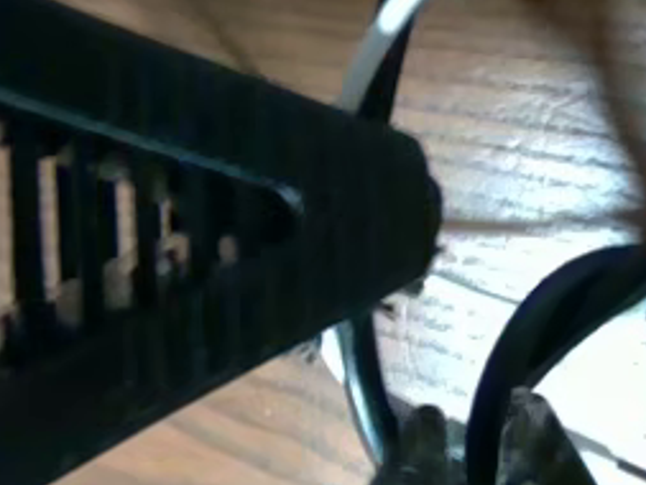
Prompt: How far away from the viewer does the surface at (x=287, y=440) sit in centimeters? Number only.
Response: 18.9

Prompt: Say the depth of the surface at (x=215, y=49). I need it in centimeters. Number only.
Response: 16.6

Prompt: Work out which of the surface at (x=141, y=483) and the surface at (x=631, y=271) is closer to the camera.
Response: surface at (x=631, y=271)

Prompt: Which is nearer in depth, the surface at (x=82, y=284) or the surface at (x=460, y=105)?
Response: surface at (x=82, y=284)

Prompt: Compute the depth of the surface at (x=450, y=70) in camera coordinates. I need it in centimeters. Number only.
Response: 13.9

Prompt: Please give distance of the surface at (x=215, y=49) from the surface at (x=287, y=440). I need it in centimeters. Number only.
Response: 8.6

Prompt: I'd like to know the distance between the surface at (x=460, y=105) and the surface at (x=450, y=70). I need it in centimeters. Number only.
Response: 0.6

